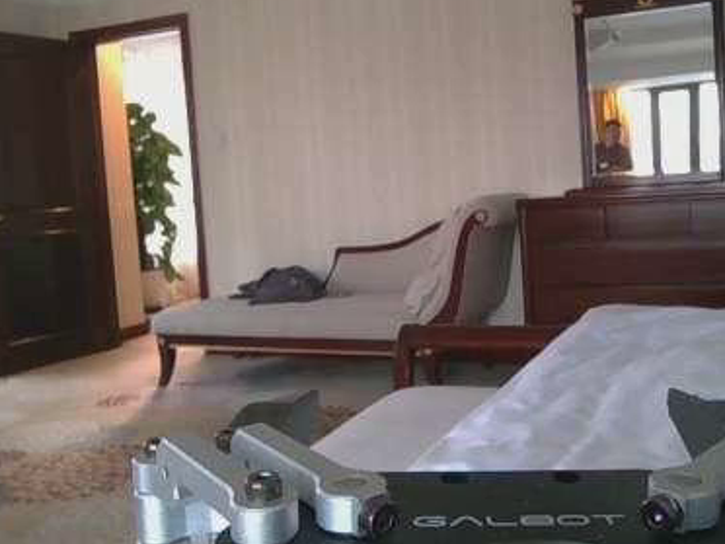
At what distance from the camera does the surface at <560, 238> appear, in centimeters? about 327.1 centimeters
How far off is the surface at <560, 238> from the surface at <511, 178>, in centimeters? about 61.6 centimeters
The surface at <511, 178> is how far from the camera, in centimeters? about 378.2 centimeters
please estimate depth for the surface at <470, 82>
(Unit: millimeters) about 3816 millimeters
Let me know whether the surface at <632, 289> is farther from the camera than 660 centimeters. no
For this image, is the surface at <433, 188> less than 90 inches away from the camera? no
